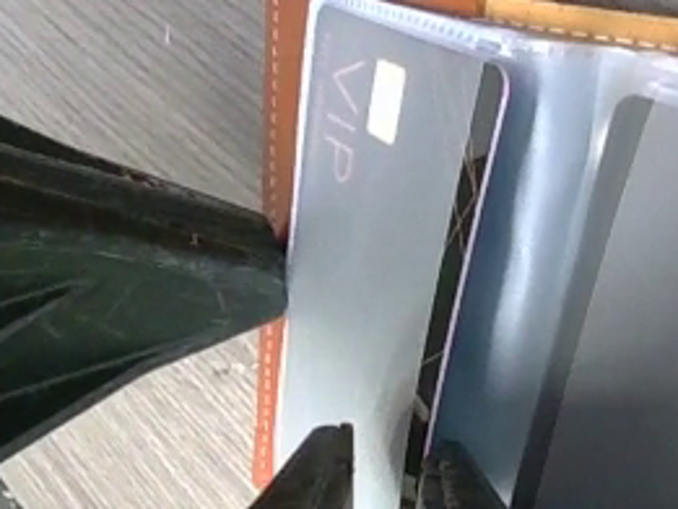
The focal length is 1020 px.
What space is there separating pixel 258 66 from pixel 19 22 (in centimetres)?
9.5

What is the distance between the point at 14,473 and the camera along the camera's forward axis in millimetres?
319

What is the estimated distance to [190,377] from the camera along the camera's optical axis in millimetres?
230

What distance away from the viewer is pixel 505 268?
137mm

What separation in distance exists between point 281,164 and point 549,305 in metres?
0.070

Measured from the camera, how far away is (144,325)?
0.576 feet

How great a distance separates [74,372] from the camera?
0.178 metres

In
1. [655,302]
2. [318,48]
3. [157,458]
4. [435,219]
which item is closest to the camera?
[655,302]

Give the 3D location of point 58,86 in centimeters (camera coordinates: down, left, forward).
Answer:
(-4.0, 6.7, 25.1)

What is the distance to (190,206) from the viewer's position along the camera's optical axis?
0.176 metres

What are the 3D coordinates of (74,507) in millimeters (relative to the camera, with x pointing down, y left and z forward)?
(73, 76, 291)

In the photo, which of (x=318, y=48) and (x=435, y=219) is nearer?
(x=435, y=219)

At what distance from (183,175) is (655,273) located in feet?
0.398

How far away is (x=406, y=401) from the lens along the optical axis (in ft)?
0.498

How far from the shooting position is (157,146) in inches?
8.78

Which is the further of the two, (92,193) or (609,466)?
(92,193)

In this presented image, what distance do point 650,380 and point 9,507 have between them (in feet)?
0.851

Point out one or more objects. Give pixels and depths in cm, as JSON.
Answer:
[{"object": "VIP credit card", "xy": [359, 229], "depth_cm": 16.0}]
